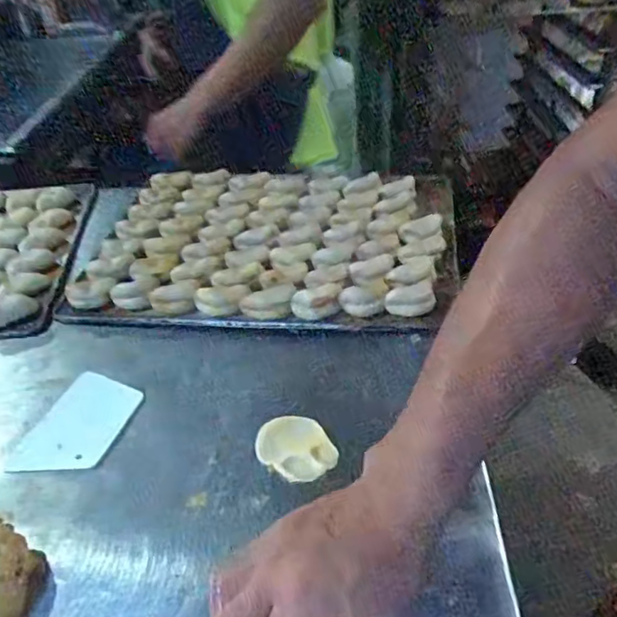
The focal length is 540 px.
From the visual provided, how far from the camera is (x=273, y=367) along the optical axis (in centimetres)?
53.3

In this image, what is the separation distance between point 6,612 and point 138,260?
403 millimetres

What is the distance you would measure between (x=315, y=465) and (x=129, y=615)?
0.166 metres

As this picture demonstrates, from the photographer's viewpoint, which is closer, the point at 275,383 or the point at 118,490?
the point at 118,490

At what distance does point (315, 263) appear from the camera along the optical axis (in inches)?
24.88

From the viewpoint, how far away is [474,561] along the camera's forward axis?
1.197 feet

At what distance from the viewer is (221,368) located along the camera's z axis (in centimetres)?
53.8

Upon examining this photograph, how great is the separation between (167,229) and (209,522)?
0.427 m

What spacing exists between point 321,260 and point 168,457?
280 mm

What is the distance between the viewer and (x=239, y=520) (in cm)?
41.0

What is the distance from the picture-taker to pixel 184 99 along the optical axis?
1.069 m

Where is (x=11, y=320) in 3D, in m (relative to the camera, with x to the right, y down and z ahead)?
(-0.338, 0.013, 0.619)

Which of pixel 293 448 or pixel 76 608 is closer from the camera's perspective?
pixel 76 608

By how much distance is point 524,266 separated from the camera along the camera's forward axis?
0.349m

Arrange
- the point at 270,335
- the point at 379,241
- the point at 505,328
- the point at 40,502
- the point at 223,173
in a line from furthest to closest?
the point at 223,173, the point at 379,241, the point at 270,335, the point at 40,502, the point at 505,328

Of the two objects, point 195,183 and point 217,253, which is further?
point 195,183

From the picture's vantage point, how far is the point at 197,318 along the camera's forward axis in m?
0.597

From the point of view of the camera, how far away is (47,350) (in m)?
0.582

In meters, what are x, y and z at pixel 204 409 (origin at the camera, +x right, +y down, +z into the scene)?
(-0.096, 0.093, 0.504)

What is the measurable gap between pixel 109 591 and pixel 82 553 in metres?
0.038

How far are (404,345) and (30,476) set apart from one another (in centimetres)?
35.1

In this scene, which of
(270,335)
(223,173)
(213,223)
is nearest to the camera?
(270,335)

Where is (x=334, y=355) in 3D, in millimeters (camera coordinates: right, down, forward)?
(26, 47, 537)
